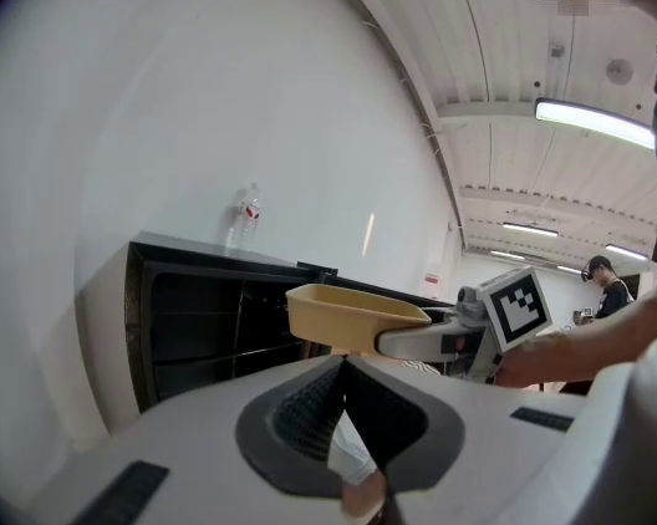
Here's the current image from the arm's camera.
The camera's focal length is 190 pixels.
[request] i need the depth for the surface at (427,258)
In centimeters, please.
[reply] 253.4 cm
[request] i need the depth for the surface at (177,230)
In centimeters, please.
[reply] 47.1 cm
[request] i need the depth for the container @ (349,316)
In centimeters, please.
[reply] 18.1 cm
